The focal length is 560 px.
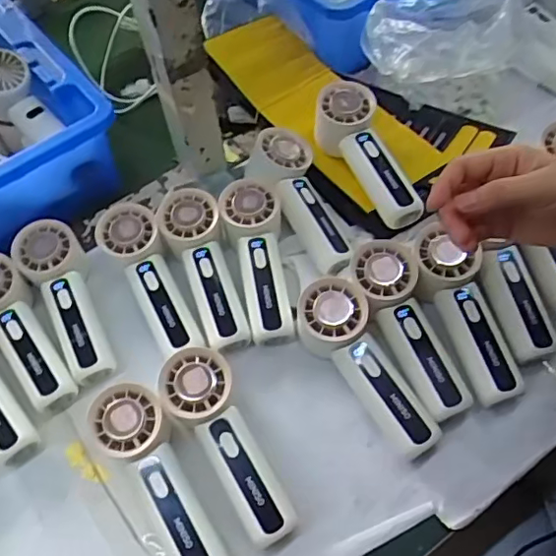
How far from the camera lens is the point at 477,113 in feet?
2.33

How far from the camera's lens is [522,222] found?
0.41m

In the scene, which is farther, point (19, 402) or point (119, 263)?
point (119, 263)

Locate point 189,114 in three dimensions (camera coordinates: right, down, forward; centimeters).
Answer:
(-8.5, -15.7, 54.4)

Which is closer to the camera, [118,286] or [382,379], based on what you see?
[382,379]

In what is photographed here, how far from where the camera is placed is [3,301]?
0.49 metres

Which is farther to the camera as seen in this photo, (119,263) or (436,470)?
(119,263)

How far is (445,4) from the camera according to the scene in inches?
27.56

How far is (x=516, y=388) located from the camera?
46.1cm

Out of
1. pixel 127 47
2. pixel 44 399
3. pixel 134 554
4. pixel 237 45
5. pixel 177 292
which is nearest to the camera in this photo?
pixel 134 554

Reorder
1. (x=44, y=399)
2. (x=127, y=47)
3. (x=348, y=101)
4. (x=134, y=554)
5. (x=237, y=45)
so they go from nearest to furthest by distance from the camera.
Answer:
1. (x=134, y=554)
2. (x=44, y=399)
3. (x=348, y=101)
4. (x=237, y=45)
5. (x=127, y=47)

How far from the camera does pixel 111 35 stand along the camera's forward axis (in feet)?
2.60

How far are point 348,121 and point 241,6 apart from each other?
1.150ft

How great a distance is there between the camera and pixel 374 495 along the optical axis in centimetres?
43.8

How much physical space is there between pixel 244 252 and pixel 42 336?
19.6cm

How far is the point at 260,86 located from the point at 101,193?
0.726ft

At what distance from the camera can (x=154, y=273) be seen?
1.684 ft

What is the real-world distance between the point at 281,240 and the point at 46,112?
0.29 metres

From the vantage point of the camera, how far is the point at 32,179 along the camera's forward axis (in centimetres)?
54.7

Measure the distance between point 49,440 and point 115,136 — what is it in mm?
382

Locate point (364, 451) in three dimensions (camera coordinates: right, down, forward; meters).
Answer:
(0.071, 0.142, 0.457)

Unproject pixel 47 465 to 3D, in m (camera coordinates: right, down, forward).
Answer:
(-0.191, 0.156, 0.455)

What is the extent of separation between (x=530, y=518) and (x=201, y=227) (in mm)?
474
